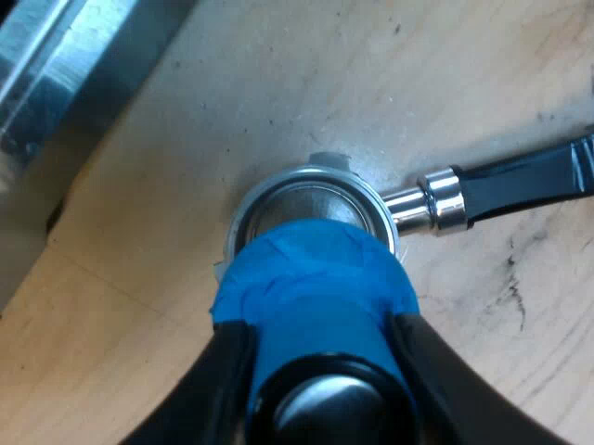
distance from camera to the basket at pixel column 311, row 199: 19.9 cm.
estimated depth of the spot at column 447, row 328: 23.8 cm.
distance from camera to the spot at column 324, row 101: 22.7 cm.
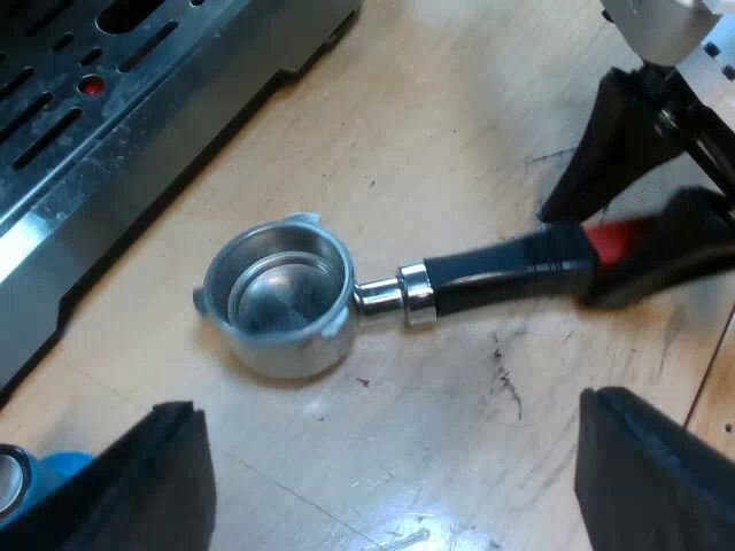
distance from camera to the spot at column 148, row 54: 30.0 cm.
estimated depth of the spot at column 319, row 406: 29.0 cm.
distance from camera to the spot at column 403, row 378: 29.8 cm.
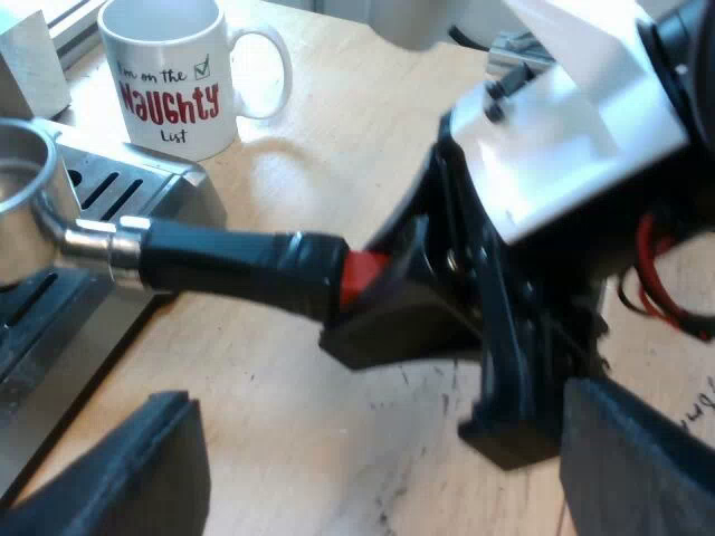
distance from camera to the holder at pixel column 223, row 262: 23.1 cm.
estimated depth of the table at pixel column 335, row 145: 51.4 cm.
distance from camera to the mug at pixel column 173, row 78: 44.0 cm.
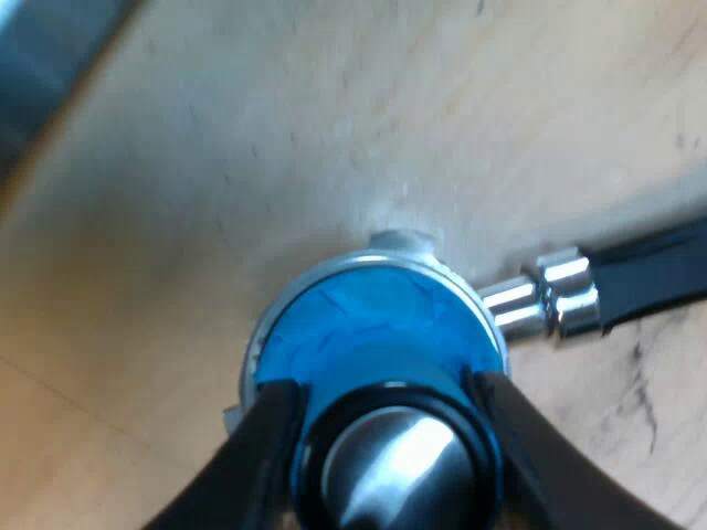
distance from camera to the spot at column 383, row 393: 8.6 cm.
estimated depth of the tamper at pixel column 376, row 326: 12.3 cm.
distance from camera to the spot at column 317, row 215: 18.2 cm.
